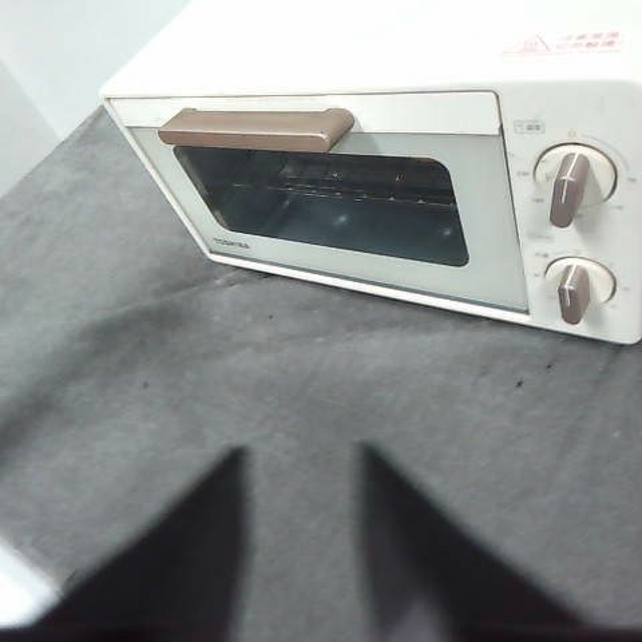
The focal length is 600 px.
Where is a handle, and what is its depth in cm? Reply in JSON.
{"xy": [240, 130], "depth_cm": 36.0}
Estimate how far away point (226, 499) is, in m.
0.097
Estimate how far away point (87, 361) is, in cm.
57.3
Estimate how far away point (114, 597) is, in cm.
7.2
